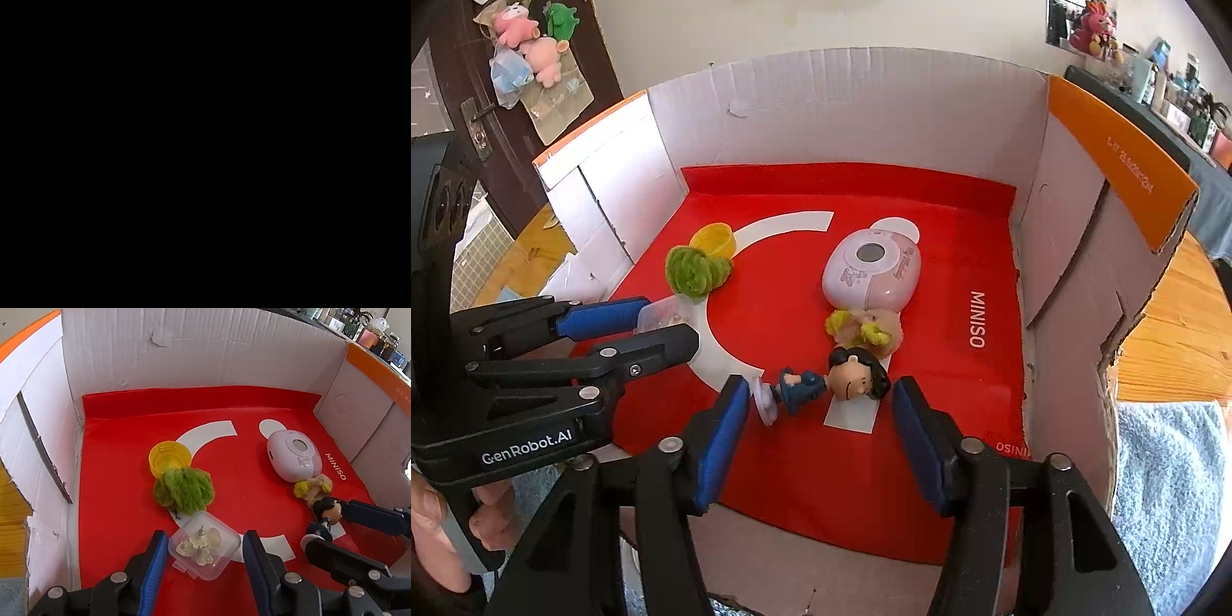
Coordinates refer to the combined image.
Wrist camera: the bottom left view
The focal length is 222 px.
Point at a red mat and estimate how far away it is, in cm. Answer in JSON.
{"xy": [118, 511], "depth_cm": 13.6}
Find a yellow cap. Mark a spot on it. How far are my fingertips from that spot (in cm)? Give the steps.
Where the fingertips would meet: at (205, 537), depth ≈ 13.1 cm
Yellow cap: at (169, 457), depth ≈ 15.3 cm
Forward = object depth - fingertip depth = 15.3 - 13.1 = 2.2 cm
Right of the fingertips ≈ -2.5 cm
Down from the fingertips ≈ -5.0 cm
Distance = sqrt(forward^2 + right^2 + down^2) = sqrt(2.2^2 + (-2.5)^2 + (-5.0)^2) = 6.0 cm
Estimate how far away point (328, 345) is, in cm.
17.4
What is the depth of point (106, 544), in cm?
12.1
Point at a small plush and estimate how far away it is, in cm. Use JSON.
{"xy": [313, 488], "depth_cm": 15.9}
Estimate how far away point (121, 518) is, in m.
0.134
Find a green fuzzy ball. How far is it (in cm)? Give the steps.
Location: (185, 488)
Edge pixels: (153, 491), (214, 491)
Size in the image = 214 - 153 = 61 px
True size ≈ 3.8 cm
Depth = focal length * true size / size in the image = 222 * 3.8 / 61 = 13.8 cm
